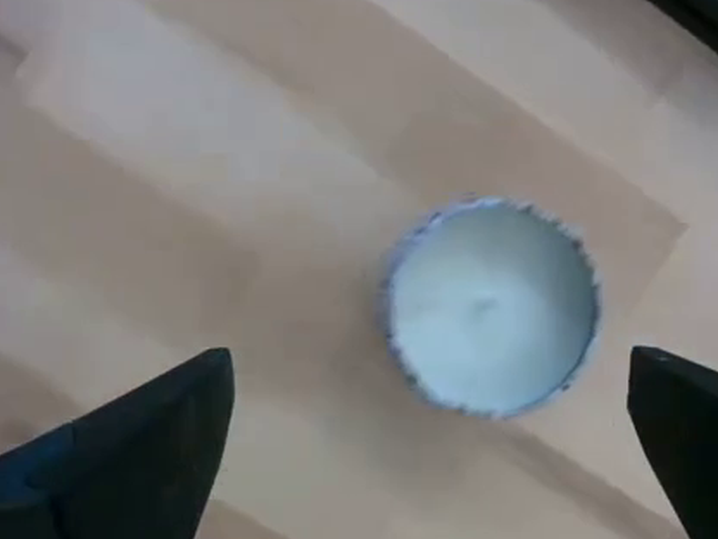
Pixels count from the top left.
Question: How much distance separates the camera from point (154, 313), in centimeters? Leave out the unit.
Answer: 18.7

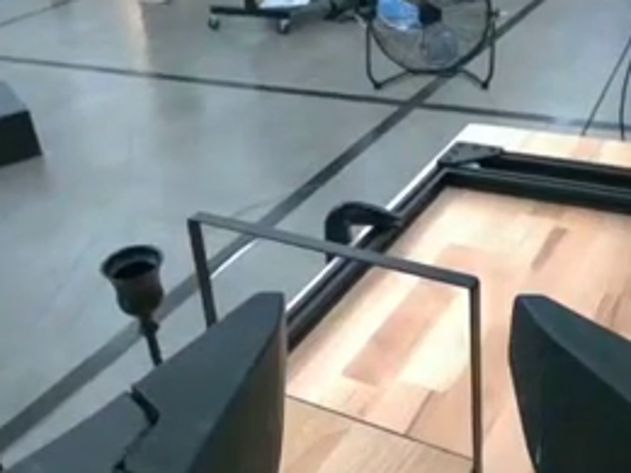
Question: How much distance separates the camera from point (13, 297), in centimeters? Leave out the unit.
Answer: 205.3

